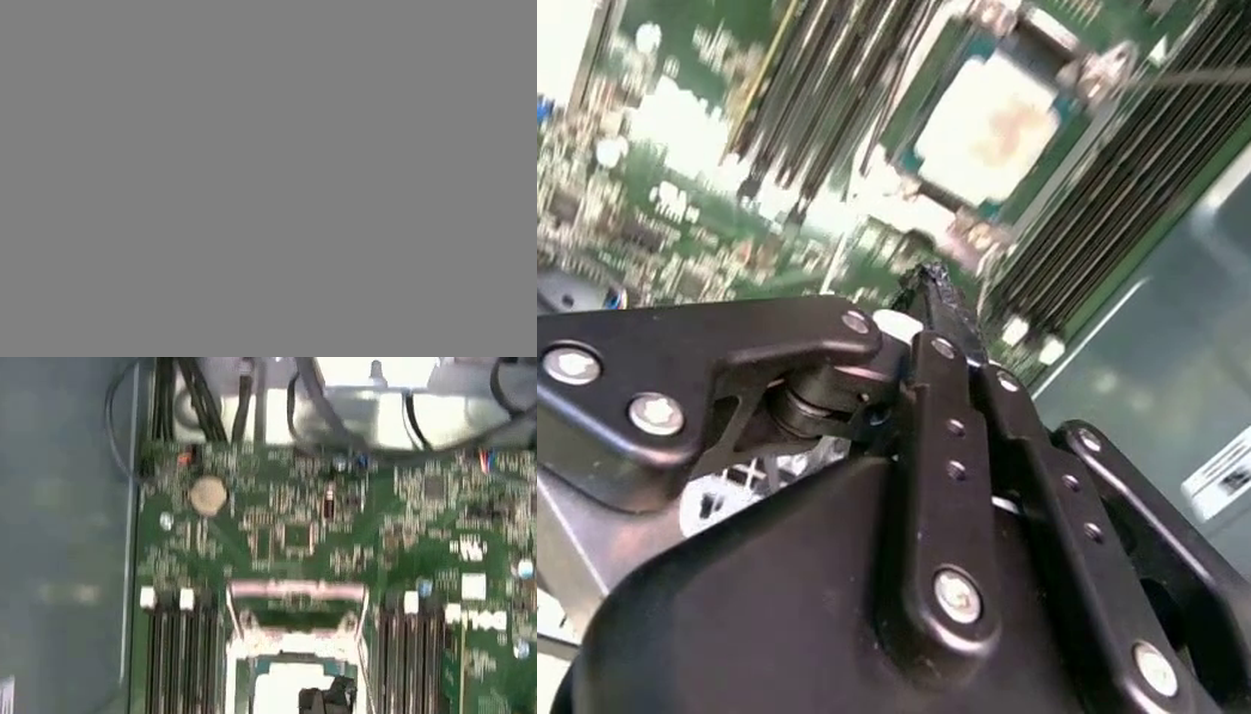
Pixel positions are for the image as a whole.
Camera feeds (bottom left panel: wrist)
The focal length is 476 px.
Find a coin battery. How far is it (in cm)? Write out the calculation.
Pixel: (207, 494)
Endpoints: (196, 510), (220, 479)
Apparent size = sqrt((220 - 196)**2 + (510 - 479)**2) = 39 px
Real size ~ 2.1 cm
Distance from the camera = focal length * real size / apparent size = 476 * 2.1 / 39 = 25.6 cm
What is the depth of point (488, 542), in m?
0.26
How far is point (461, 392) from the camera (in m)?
0.28
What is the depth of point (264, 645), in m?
0.25
